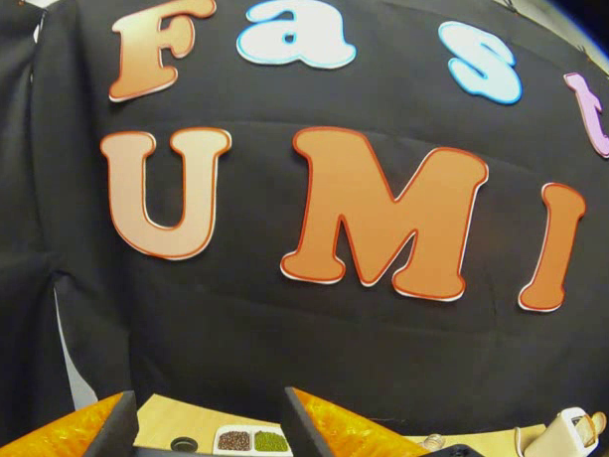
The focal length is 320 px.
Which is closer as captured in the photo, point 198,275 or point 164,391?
point 198,275

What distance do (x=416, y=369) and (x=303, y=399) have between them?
0.55 meters

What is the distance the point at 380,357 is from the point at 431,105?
1.754ft

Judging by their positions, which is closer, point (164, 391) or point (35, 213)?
point (35, 213)

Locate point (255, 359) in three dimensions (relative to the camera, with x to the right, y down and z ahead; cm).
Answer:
(-9.1, 31.4, 61.7)

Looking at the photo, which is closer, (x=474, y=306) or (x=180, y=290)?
(x=474, y=306)

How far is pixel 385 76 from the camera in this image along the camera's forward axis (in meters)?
0.52

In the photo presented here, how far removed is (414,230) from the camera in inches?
21.01

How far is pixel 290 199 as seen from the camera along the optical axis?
0.56m

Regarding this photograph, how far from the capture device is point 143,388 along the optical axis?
778 millimetres

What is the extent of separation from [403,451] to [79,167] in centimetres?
86.4

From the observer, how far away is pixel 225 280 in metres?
0.60

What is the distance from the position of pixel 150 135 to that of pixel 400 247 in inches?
21.50

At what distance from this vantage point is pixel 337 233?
554 millimetres

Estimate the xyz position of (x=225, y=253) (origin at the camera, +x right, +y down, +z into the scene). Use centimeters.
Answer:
(-15.3, 5.5, 59.5)

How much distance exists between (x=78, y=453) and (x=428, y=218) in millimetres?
561

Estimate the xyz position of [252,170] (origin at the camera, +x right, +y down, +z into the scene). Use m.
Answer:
(-0.089, -0.121, 0.566)

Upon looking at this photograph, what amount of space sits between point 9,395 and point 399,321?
100.6 cm

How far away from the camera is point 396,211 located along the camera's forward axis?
534 mm

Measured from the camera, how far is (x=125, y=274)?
26.44 inches

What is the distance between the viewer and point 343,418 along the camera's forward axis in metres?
0.11
